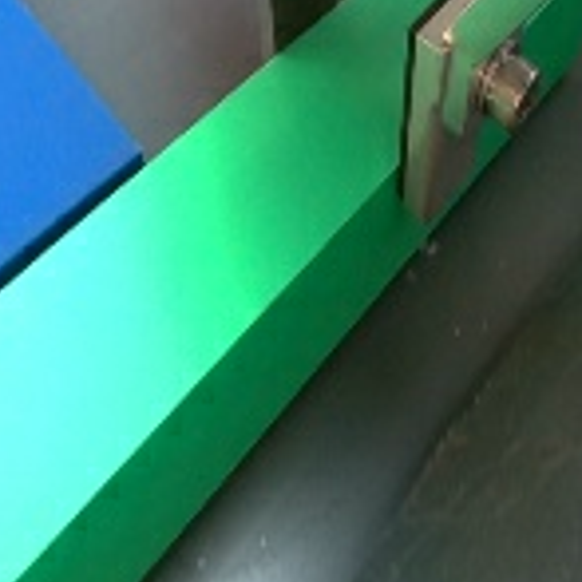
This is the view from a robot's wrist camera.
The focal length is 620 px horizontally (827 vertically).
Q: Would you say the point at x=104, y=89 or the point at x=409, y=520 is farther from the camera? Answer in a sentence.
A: The point at x=104, y=89 is the more distant one.
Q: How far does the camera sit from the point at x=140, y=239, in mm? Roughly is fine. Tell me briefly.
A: Estimated at 129 mm.
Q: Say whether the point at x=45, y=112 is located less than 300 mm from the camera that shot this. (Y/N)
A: Y
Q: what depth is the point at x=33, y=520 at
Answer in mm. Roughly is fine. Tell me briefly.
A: Roughly 105 mm from the viewpoint.
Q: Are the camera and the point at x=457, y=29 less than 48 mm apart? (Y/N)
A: N
